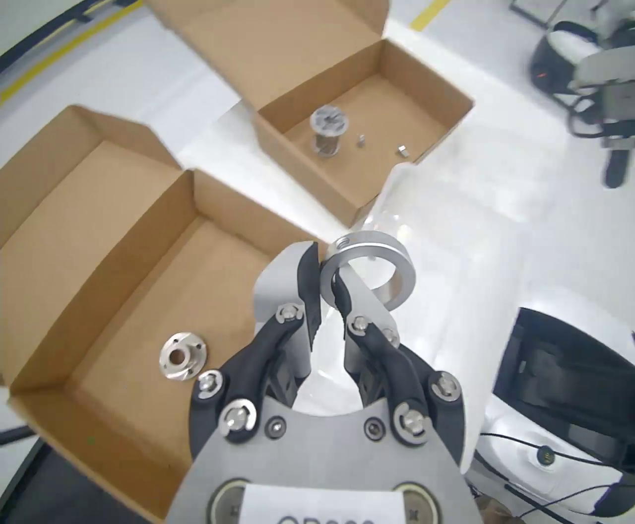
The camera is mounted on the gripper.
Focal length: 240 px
1. I'm checking: the round flange near (190, 347) further than 600 millimetres from the camera?
no
2. For pixel (556, 418) and pixel (92, 338), which is farther from the camera?
Pixel (556, 418), by depth.
3. What's the depth to pixel (491, 251)? Roughly is fine.
Estimated at 368 millimetres.
4. Work out how far pixel (432, 81) is from the camera's viewpoint. Roughly is fine.
Maybe 405 millimetres.
5. please estimate depth for pixel (549, 154)
Roughly is fine.
Its depth is about 453 millimetres.
6. Pixel (355, 11) is further than pixel (58, 154) by how much? Roughly is fine.
My estimate is 96 millimetres.
